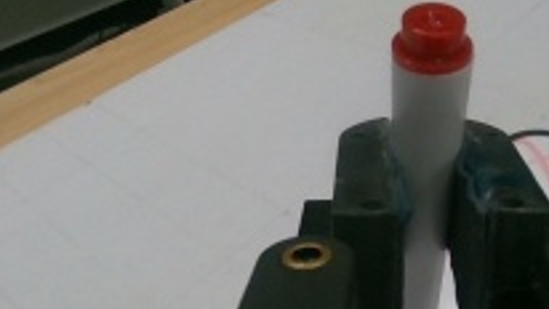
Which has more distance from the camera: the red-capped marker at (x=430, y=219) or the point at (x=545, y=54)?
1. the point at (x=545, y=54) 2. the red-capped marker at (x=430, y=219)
1. the point at (x=545, y=54)

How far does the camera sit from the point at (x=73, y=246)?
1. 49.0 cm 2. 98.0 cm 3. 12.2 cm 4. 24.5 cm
4. 24.5 cm

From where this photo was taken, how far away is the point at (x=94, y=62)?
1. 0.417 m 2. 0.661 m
1. 0.417 m

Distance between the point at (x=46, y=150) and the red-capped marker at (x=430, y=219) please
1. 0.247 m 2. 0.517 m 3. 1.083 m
1. 0.247 m

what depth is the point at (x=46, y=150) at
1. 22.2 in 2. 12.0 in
2. 12.0 in

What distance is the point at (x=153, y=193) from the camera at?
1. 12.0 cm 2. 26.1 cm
2. 26.1 cm

